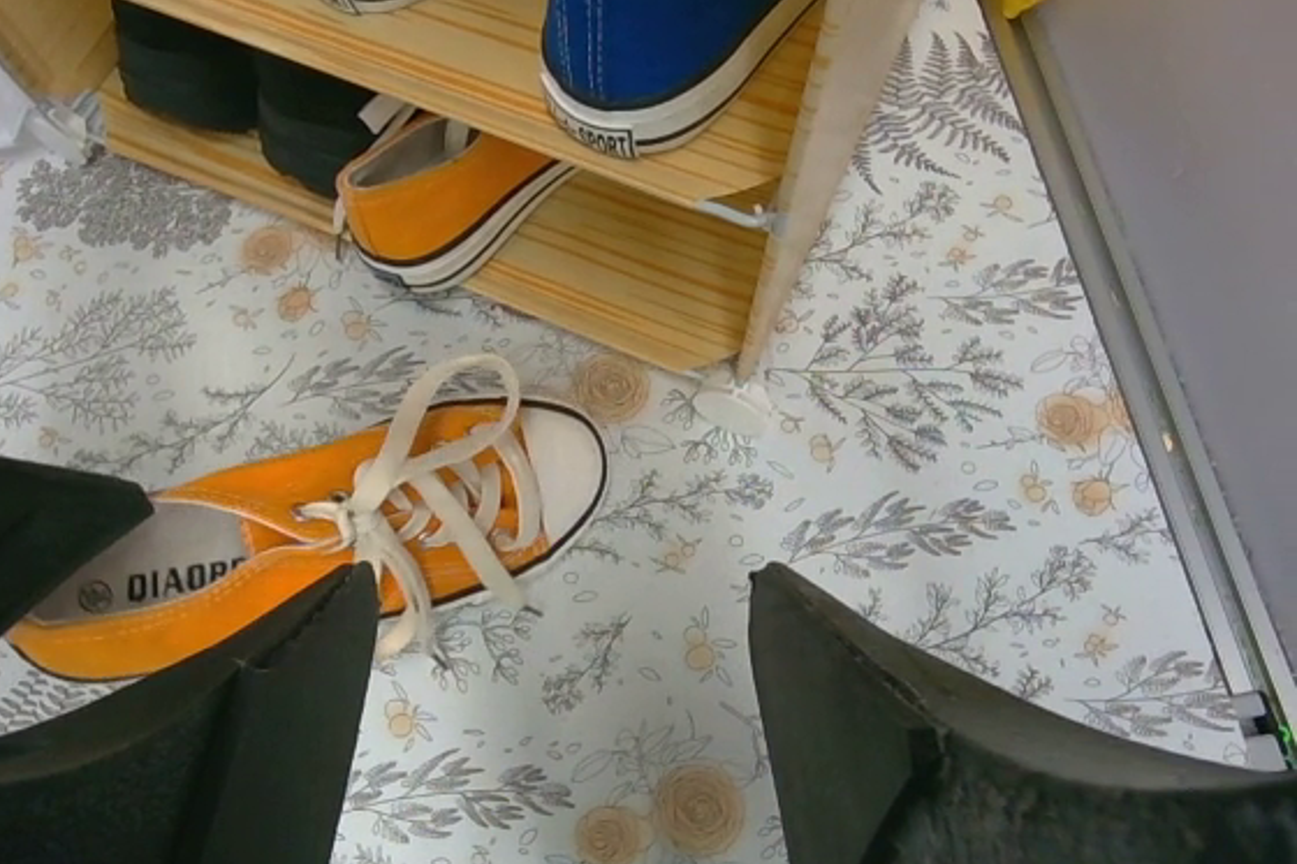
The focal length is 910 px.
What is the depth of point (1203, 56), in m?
0.410
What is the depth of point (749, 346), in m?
0.375
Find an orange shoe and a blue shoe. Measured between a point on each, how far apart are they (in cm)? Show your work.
Orange shoe: pixel (434, 198), depth ~ 41.0 cm
Blue shoe: pixel (672, 5), depth ~ 27.3 cm
Difference across the image ~ 9.3 cm
Depth difference = 41.0 - 27.3 = 13.7 cm
Distance = sqrt(difference across the image**2 + depth difference**2) = sqrt(9.3**2 + 13.7**2) = 16.6 cm
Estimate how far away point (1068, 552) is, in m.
0.416
